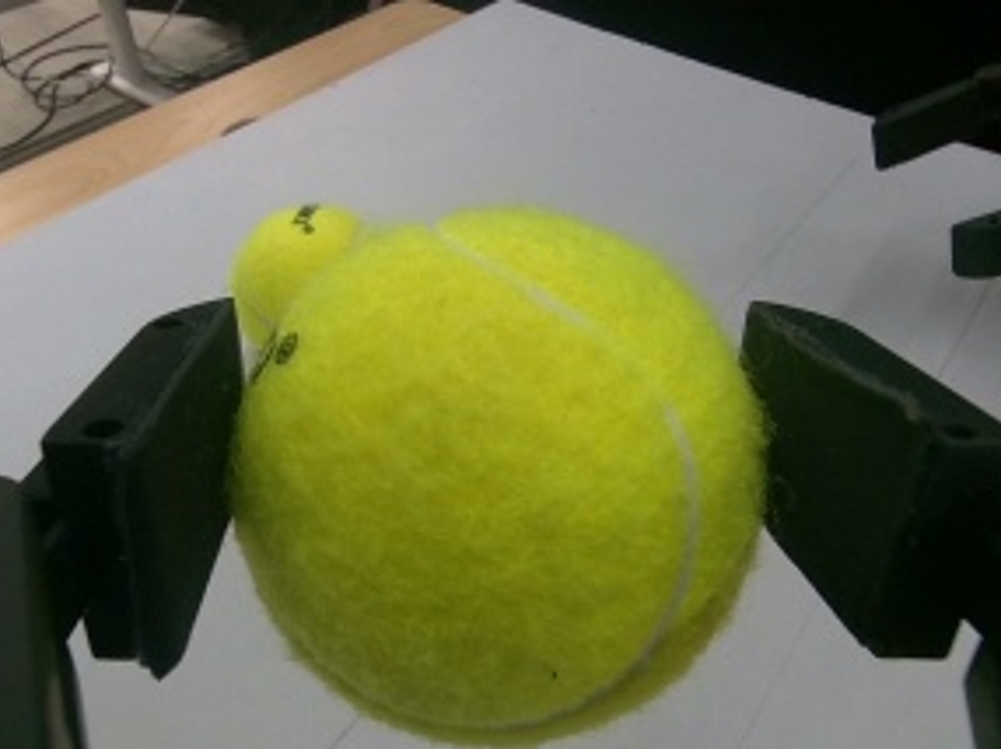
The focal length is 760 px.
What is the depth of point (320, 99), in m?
0.48
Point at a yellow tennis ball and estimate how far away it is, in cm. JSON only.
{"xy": [498, 439], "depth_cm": 8.3}
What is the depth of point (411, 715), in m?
0.10
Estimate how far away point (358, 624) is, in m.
0.09
